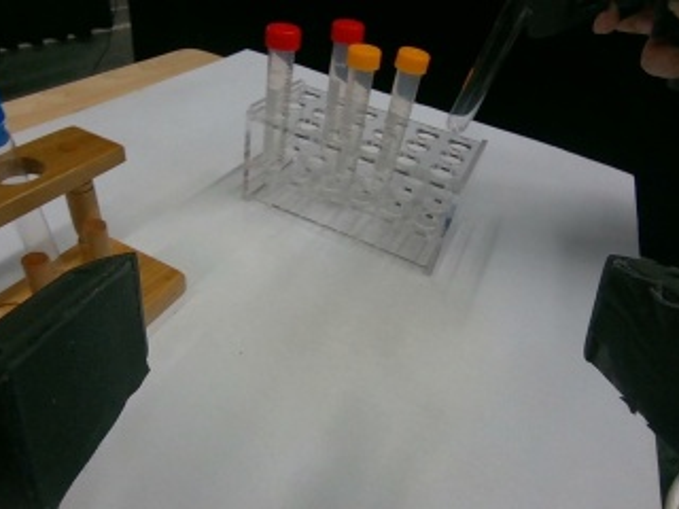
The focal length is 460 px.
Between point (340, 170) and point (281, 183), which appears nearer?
point (340, 170)

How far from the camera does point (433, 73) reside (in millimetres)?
1015

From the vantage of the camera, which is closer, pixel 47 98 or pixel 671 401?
pixel 671 401

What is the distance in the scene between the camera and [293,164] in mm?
327

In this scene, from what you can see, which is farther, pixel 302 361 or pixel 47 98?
pixel 47 98

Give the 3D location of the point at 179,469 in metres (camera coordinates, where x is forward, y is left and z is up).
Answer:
(0.193, 0.069, -0.092)

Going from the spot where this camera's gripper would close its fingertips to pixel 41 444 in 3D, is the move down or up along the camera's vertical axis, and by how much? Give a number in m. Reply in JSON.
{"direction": "down", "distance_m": 0.018}

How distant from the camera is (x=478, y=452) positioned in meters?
0.225

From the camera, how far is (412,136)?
0.326 m

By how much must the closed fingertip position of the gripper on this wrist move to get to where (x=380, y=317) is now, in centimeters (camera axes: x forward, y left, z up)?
(17.1, -1.9, -3.2)

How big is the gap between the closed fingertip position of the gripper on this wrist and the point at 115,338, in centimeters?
5.8

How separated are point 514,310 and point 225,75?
1.390ft

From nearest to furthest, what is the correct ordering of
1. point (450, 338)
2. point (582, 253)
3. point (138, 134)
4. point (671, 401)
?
point (671, 401) < point (450, 338) < point (582, 253) < point (138, 134)

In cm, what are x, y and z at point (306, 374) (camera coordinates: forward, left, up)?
(24.2, 1.7, -6.3)

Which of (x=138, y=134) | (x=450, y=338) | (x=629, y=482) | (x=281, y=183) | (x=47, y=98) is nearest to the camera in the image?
(x=629, y=482)

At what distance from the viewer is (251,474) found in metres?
0.198

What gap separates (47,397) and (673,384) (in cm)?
9.0

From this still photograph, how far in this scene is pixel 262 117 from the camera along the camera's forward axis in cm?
31.2

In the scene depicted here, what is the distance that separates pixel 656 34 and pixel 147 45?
1459 mm

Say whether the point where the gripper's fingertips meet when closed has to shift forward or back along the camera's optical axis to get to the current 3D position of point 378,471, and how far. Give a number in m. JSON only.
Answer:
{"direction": "forward", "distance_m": 0.096}

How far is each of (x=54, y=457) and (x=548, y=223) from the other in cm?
40.6

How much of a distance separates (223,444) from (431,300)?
15.8 cm

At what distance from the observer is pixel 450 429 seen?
232mm

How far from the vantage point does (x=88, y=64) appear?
1.977 m

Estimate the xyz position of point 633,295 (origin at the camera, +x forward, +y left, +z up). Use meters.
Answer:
(0.077, -0.048, -0.007)

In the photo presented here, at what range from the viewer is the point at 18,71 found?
71.94 inches

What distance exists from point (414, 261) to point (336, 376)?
0.115m
